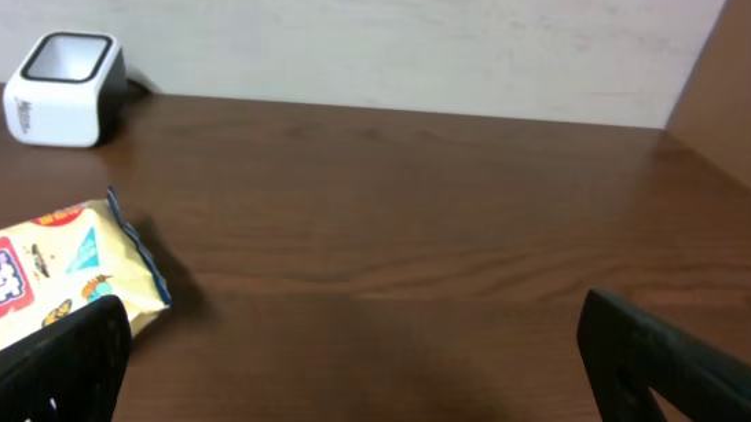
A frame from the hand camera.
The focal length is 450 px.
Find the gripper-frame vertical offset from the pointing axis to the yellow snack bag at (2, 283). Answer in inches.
down by 3.0
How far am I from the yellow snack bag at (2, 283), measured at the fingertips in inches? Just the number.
8.9
